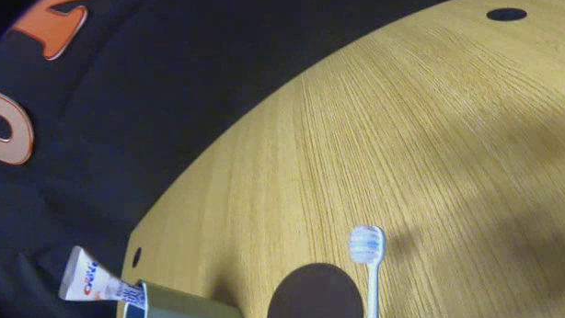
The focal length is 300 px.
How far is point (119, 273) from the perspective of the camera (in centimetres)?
66.7

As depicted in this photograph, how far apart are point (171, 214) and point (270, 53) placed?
1.257 feet

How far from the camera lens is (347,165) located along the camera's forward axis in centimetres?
26.8

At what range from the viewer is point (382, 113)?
28.0 centimetres

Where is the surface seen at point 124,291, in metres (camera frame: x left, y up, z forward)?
(0.141, -0.108, 0.197)

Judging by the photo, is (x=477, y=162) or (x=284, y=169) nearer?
(x=477, y=162)

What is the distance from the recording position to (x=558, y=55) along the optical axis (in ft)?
0.554

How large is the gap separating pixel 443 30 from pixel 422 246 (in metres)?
0.325

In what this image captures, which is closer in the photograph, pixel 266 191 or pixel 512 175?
pixel 512 175

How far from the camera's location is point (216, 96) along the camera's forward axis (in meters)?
0.520

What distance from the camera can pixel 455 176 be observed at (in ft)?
0.589

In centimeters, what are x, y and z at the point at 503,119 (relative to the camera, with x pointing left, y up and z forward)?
(-15.9, 4.6, 17.6)

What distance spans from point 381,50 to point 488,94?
209mm

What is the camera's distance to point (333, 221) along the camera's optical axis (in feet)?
0.776

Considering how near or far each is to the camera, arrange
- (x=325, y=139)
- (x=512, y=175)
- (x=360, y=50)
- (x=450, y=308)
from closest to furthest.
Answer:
(x=450, y=308), (x=512, y=175), (x=325, y=139), (x=360, y=50)

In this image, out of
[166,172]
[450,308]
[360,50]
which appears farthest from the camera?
[166,172]

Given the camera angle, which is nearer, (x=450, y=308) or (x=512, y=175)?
(x=450, y=308)

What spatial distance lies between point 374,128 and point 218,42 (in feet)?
1.027

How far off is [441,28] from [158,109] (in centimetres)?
47.7

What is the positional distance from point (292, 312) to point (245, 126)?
0.384 metres

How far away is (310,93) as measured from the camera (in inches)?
16.70

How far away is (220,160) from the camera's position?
51.5 centimetres

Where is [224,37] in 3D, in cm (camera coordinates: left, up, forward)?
(10.3, 22.4, 42.8)
